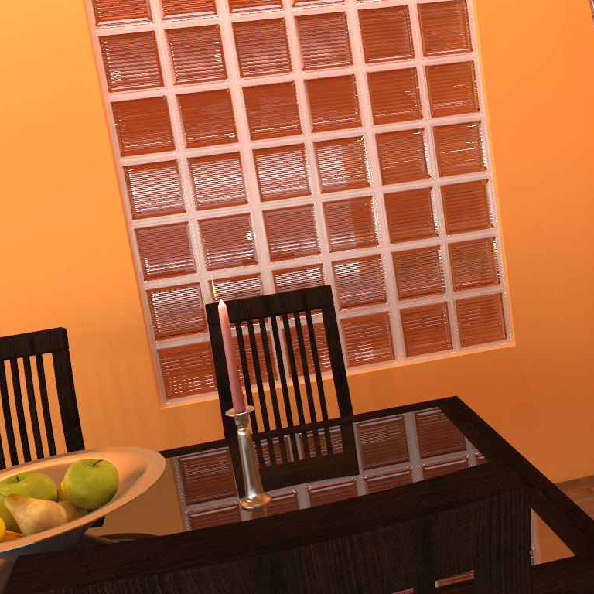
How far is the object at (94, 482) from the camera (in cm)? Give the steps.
Edges: (63, 483), (118, 483)
True span ≈ 7.5 cm
Span in pixels = 118 - 63 = 55 px
Focal length ≈ 690 px
Depth = focal length · true span / span in pixels = 690 · 7.5 / 55 = 94.1 cm
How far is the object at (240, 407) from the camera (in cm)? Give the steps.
Edges: (221, 300), (256, 518)
True span ≈ 30.1 cm
Span in pixels = √((256 - 221)² + (518 - 300)²) = 221 px
Depth = focal length · true span / span in pixels = 690 · 30.1 / 221 = 94.0 cm
